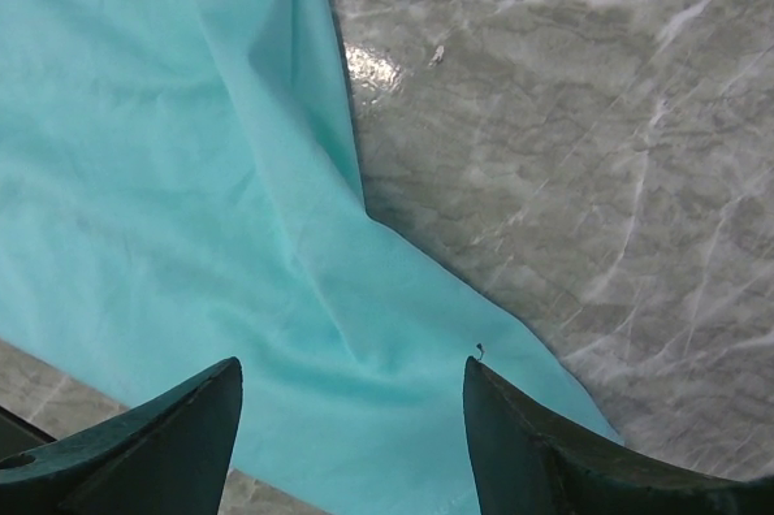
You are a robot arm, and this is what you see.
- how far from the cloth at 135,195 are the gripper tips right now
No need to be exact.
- My estimate: 18 cm.
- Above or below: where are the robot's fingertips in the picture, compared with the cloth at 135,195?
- In the picture, the robot's fingertips are below the cloth at 135,195.
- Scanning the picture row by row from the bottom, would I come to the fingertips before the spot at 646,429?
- No.
